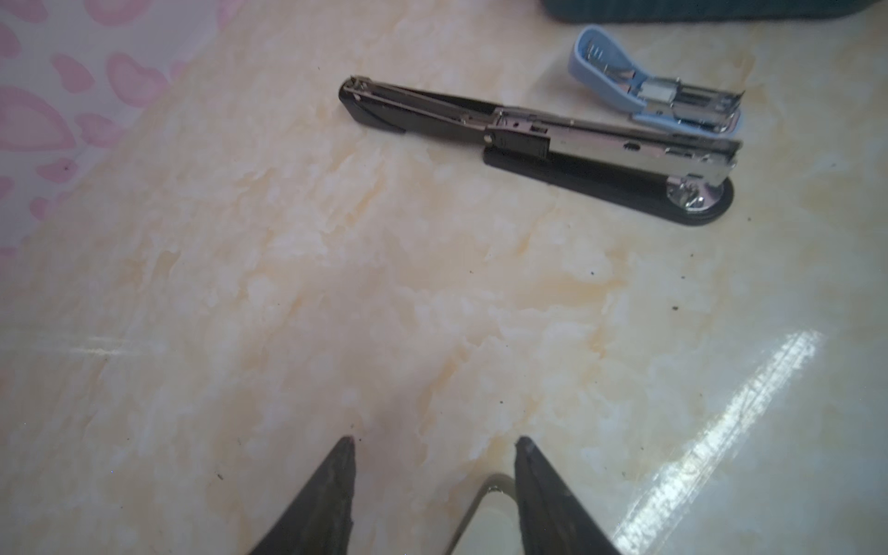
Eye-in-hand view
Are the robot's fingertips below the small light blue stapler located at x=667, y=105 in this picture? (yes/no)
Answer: Yes.
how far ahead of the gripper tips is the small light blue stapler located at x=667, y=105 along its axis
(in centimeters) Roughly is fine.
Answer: About 16 cm.
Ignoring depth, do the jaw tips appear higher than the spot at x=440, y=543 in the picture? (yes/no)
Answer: Yes.
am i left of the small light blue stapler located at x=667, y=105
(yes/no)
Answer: Yes.
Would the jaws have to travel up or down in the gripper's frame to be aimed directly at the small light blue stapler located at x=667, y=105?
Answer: Up.
